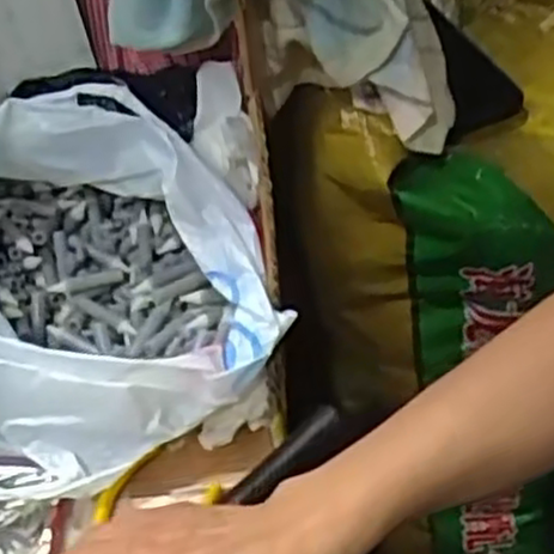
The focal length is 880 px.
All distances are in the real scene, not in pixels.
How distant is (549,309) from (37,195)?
1.220 ft

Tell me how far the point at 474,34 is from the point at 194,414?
38.2 cm

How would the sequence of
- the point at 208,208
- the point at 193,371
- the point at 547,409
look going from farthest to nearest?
the point at 208,208 → the point at 193,371 → the point at 547,409

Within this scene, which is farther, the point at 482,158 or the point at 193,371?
the point at 482,158

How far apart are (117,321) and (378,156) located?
195 mm

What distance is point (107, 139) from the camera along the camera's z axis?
54.4 centimetres

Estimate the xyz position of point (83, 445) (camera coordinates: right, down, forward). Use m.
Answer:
(-0.107, 0.093, 0.485)

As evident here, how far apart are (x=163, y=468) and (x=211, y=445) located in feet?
0.100

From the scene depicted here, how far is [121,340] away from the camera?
557 millimetres

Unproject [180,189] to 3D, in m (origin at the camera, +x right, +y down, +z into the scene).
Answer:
(-0.058, -0.052, 0.528)

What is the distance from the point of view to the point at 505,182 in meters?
0.565

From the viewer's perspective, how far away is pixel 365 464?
1.356 feet

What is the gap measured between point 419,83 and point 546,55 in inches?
8.78

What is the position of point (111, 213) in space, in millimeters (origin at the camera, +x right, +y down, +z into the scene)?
(-117, -45, 620)

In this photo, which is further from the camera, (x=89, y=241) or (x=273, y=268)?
(x=89, y=241)

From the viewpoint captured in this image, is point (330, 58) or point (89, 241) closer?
point (330, 58)

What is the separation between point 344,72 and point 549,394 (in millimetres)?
212

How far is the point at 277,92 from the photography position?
1.912 ft

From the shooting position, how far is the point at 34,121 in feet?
1.790

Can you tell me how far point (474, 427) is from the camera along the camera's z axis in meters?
0.410

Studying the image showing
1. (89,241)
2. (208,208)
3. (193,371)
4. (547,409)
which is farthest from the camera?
(89,241)

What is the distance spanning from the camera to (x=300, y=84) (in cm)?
59.4

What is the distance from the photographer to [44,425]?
48.4 cm
